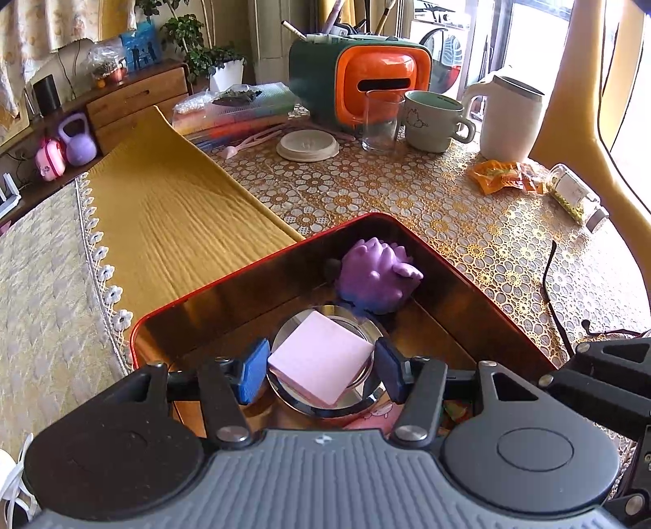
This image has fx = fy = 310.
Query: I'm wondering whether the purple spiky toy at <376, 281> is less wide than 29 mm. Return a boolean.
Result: false
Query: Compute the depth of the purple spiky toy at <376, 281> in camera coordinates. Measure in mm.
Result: about 175 mm
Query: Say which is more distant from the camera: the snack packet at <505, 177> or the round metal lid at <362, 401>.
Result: the snack packet
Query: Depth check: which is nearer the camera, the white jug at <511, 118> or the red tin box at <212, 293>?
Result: the red tin box
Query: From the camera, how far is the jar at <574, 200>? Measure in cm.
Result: about 29.5 cm
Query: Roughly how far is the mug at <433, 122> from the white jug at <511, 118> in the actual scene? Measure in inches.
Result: about 4.6 in
